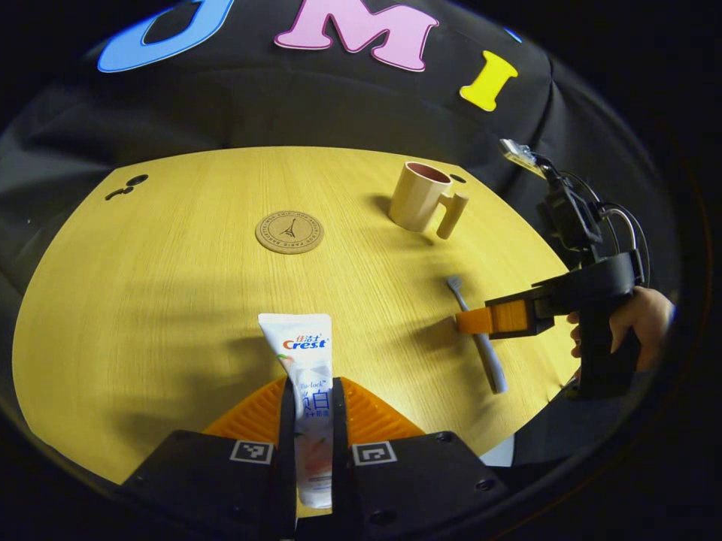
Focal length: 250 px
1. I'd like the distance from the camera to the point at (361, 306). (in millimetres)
~257mm.
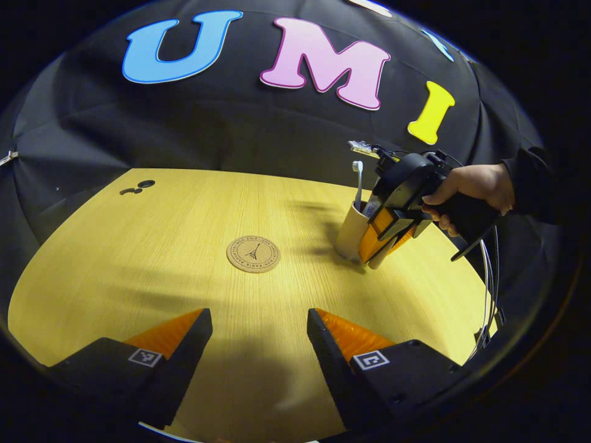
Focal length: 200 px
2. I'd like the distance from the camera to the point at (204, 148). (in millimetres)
~494mm.
